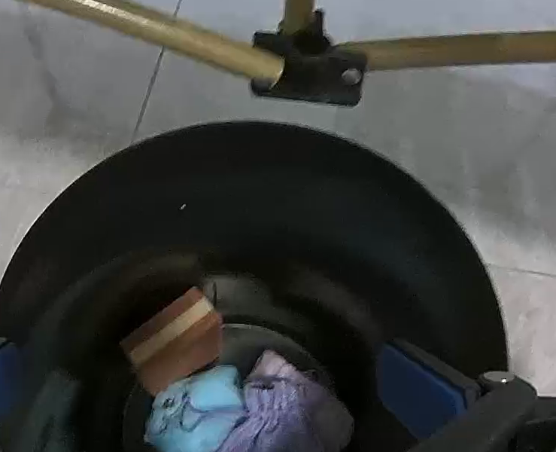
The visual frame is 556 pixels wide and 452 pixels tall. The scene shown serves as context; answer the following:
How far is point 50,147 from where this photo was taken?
56.0cm

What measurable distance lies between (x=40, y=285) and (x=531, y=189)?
21.18 inches

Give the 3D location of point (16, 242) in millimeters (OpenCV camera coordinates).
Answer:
(-255, 17, 507)

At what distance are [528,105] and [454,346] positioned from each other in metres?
0.51

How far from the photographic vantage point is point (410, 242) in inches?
10.88

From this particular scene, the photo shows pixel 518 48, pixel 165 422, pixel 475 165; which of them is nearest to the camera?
pixel 518 48

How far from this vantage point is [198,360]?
42.4 centimetres

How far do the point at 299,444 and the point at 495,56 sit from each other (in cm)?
29.5

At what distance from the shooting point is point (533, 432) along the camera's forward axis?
0.09 m

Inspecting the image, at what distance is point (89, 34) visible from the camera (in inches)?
25.22

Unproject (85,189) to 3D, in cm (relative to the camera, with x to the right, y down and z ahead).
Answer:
(-8.7, -1.6, 24.3)

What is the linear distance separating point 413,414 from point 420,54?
0.512 ft

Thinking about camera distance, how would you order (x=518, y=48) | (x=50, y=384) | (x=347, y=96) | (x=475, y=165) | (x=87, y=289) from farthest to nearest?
(x=475, y=165)
(x=87, y=289)
(x=50, y=384)
(x=347, y=96)
(x=518, y=48)

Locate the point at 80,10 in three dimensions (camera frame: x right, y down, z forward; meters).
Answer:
(-0.075, -0.084, 0.197)

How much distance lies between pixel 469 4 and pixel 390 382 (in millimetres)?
742

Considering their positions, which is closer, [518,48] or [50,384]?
[518,48]

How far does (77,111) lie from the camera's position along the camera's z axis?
1.921 feet

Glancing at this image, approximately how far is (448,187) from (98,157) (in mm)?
372

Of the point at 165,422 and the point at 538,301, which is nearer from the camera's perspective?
the point at 165,422

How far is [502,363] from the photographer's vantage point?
21.6 centimetres

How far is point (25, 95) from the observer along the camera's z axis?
591 millimetres

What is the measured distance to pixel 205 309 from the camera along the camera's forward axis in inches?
15.52

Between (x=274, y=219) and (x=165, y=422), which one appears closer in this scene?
(x=274, y=219)
